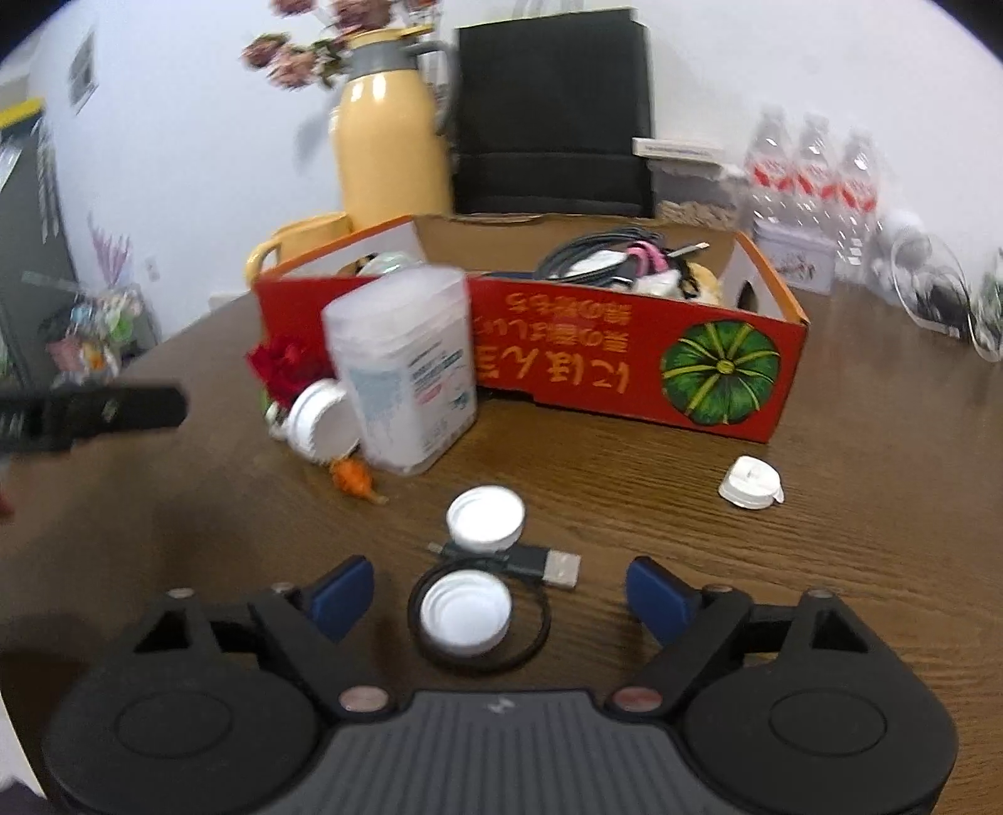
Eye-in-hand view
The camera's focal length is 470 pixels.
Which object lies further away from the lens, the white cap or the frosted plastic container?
The frosted plastic container
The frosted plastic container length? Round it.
0.10 meters
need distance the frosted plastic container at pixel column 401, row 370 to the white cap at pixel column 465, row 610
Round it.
0.10 meters
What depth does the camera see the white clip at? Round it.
0.19 meters
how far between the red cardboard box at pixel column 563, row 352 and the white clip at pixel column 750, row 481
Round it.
0.11 meters
